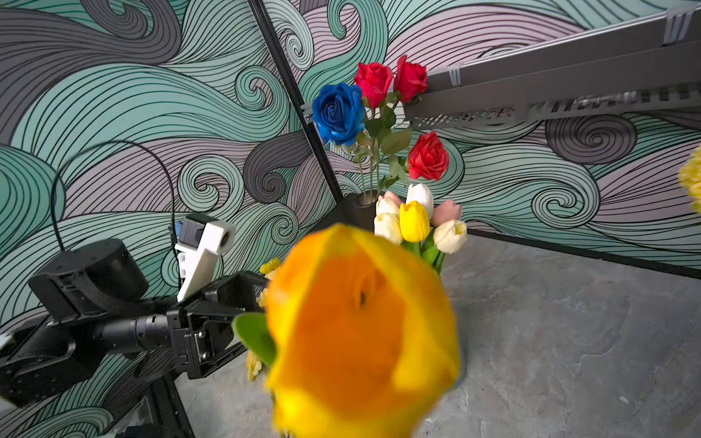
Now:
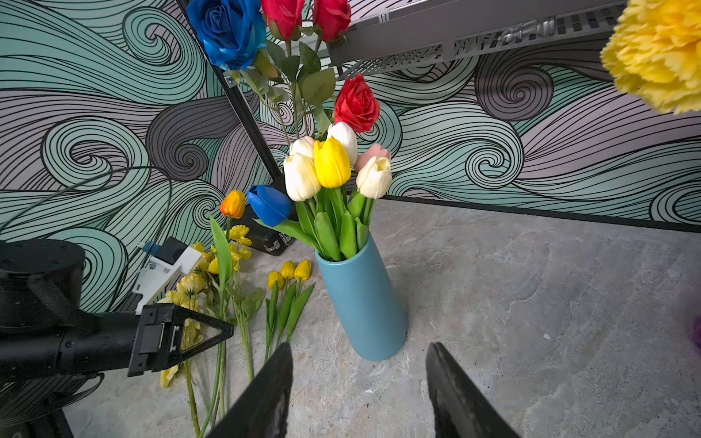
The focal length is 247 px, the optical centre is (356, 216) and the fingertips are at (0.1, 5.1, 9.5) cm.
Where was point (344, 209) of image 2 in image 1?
[420, 258]
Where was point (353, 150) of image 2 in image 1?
[430, 206]
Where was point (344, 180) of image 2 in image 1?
[424, 237]
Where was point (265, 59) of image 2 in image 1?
[363, 135]
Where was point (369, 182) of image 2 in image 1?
[447, 241]
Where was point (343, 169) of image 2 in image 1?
[425, 228]
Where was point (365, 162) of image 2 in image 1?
[441, 219]
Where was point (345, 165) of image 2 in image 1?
[426, 225]
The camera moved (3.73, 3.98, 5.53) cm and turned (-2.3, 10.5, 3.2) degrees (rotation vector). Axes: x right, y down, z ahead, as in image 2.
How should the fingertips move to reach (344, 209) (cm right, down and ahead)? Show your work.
Same point in image 1: (420, 258)
Lens distortion: small, but non-square pixels can throw off triangulation
Depth by eye ≈ 25.8 cm
Right of the camera = (x − centre x) × depth ÷ focal length = (344 − 356) × 25.8 ÷ 247 = -1.3 cm
Down from the camera = (y − centre y) × depth ÷ focal length = (209 − 216) × 25.8 ÷ 247 = -0.7 cm
From the fingertips = (right, down, depth) − fingertips = (-1.3, -0.7, 25.8) − (0.1, 5.1, 9.5) = (-1.4, -5.8, 16.3) cm
Would closing now pinch that exact spot? no
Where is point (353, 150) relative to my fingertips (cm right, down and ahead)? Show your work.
Same point in image 1: (430, 206)
Lens distortion: small, but non-square pixels can throw off triangulation
Depth by eye ≈ 26.2 cm
Right of the camera ≈ -0.3 cm
Down from the camera ≈ -6.6 cm
From the fingertips = (right, down, depth) − fingertips = (-0.3, -6.6, 26.2) − (0.1, 5.1, 9.5) = (-0.4, -11.7, 16.7) cm
Would closing now pinch that exact spot? no
